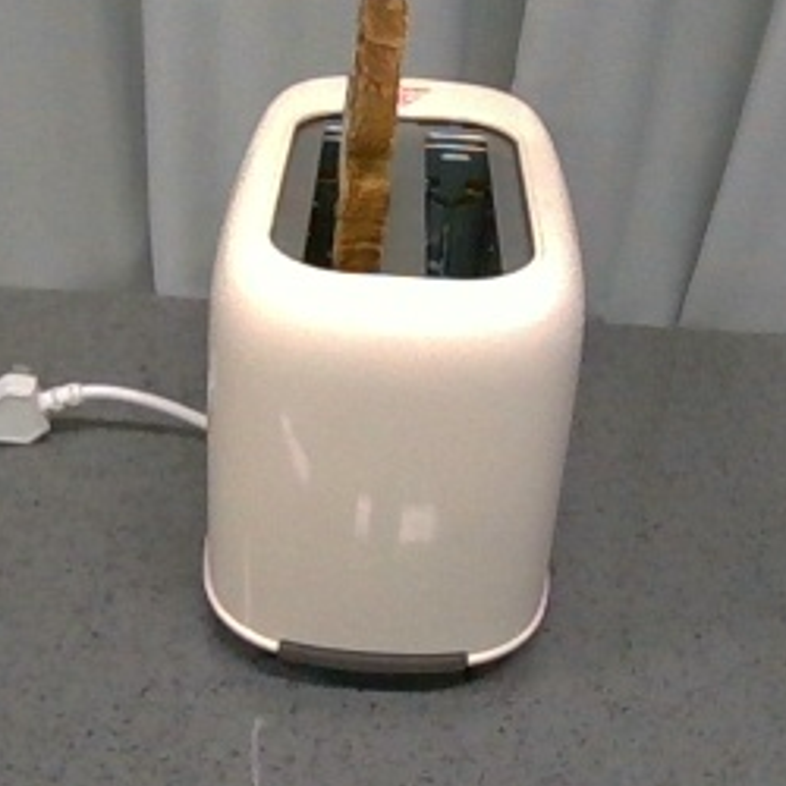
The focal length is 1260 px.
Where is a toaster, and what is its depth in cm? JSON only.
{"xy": [391, 404], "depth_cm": 40.5}
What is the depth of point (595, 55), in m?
0.64
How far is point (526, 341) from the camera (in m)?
0.40
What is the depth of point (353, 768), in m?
0.45
